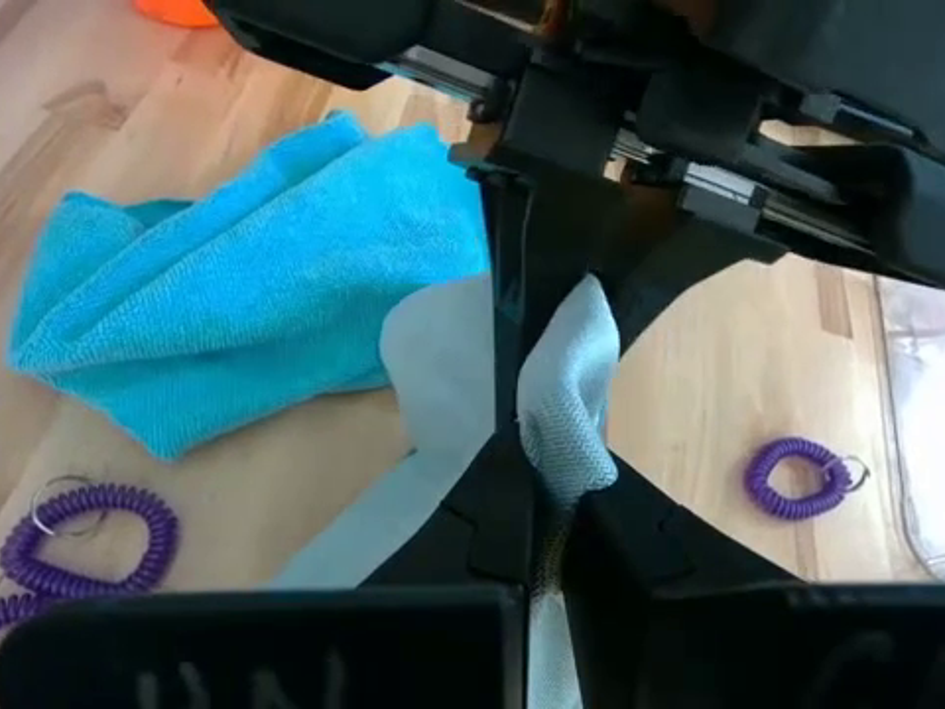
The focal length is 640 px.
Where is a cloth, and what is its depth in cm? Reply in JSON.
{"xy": [207, 304], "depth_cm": 24.2}
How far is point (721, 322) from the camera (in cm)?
37.6
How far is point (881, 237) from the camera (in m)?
0.148
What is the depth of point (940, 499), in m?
0.354
